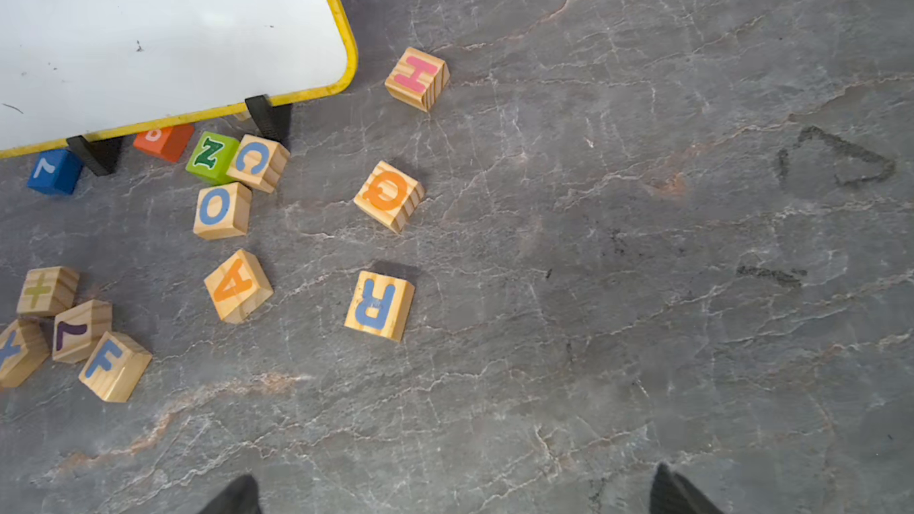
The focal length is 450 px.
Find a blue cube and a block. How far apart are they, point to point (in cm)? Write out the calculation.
Blue cube: pixel (54, 173), depth ≈ 33.7 cm
Block: pixel (237, 285), depth ≈ 26.9 cm
Gap in the image plane ≈ 18.4 cm
Depth gap = 33.7 - 26.9 = 6.8 cm
Straight-line distance = sqrt(gap in the image plane^2 + depth gap^2) = sqrt(18.4^2 + 6.8^2) = 19.6 cm
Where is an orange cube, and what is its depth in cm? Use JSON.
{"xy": [163, 140], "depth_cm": 32.2}
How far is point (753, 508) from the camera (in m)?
0.190
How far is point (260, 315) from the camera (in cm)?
27.5
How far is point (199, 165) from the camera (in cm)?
29.9
